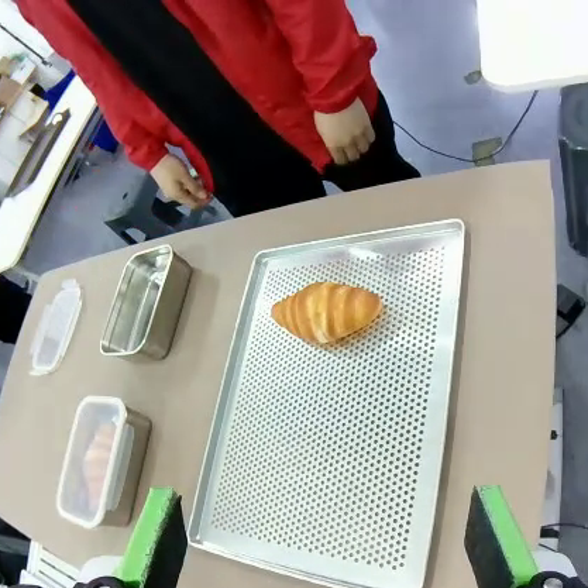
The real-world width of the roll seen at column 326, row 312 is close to 0.072 m.
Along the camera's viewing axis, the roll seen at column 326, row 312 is 0.562 m out.
